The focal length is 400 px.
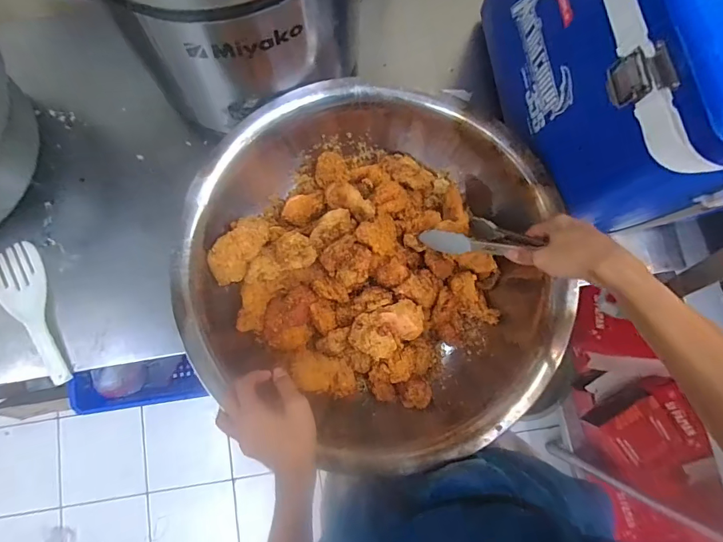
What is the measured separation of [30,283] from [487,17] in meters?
0.95

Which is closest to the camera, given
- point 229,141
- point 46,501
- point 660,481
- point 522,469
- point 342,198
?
point 522,469

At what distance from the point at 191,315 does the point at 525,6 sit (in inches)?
25.83

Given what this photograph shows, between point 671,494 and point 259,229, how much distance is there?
122.0cm

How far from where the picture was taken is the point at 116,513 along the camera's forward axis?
1.57 metres

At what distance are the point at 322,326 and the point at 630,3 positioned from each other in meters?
0.52

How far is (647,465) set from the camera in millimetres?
1115

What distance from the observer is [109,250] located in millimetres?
726

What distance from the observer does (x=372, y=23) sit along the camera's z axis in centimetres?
84.8

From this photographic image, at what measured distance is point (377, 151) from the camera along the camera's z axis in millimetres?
718

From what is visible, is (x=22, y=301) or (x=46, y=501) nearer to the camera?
(x=22, y=301)

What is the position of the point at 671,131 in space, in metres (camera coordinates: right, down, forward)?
(0.287, -0.131, 0.393)

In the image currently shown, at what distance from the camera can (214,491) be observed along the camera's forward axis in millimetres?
1636

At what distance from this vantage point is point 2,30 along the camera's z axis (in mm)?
820

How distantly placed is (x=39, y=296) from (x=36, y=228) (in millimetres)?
122

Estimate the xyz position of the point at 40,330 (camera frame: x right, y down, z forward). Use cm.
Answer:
(-54.7, 10.0, 66.1)

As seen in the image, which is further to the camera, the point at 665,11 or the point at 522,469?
the point at 522,469

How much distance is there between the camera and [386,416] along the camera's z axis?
25.43 inches

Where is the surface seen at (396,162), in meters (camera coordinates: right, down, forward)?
(0.056, -0.185, 0.692)

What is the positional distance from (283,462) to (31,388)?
4.294ft

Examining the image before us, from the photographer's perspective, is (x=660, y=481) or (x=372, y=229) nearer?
(x=372, y=229)

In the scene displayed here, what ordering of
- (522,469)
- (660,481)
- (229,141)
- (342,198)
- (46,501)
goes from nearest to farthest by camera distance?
(522,469), (229,141), (342,198), (660,481), (46,501)

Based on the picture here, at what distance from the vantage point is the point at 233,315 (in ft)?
2.05
